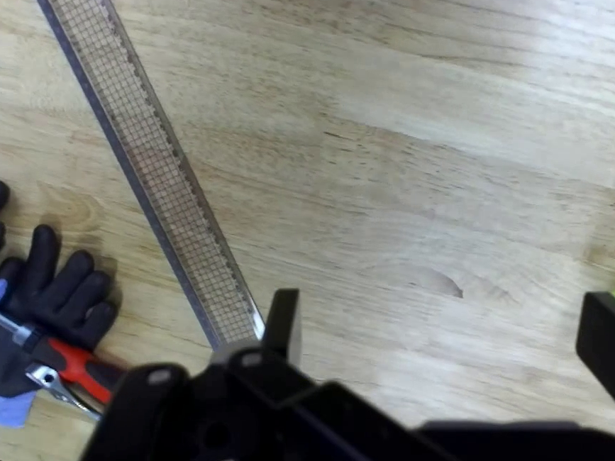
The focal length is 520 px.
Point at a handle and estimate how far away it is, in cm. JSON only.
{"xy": [82, 369], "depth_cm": 40.9}
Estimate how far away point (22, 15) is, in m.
0.36
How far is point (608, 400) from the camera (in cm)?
38.8
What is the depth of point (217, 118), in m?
0.37
